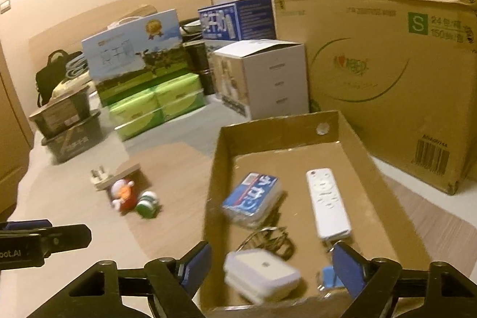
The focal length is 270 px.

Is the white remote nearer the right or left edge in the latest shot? right
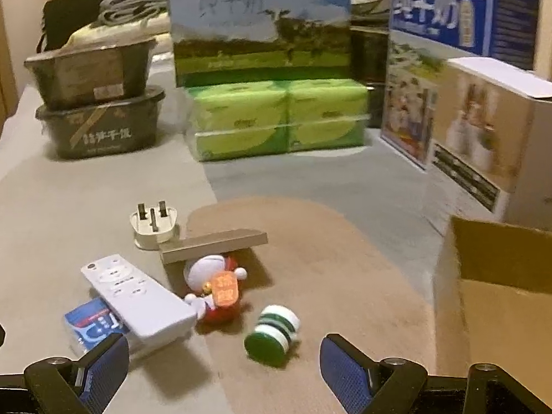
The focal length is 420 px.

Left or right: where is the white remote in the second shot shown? left
